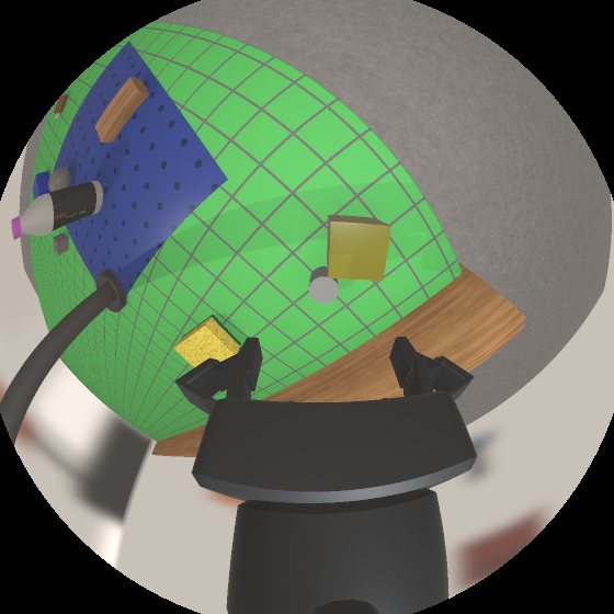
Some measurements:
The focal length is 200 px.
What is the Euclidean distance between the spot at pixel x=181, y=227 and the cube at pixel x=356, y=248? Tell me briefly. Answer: Estimated: 22.3 centimetres.
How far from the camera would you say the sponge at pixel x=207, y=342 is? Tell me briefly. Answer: 28.0 centimetres.
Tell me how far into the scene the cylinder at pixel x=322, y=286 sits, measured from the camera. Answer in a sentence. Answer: It's roughly 22.2 centimetres from the lens.
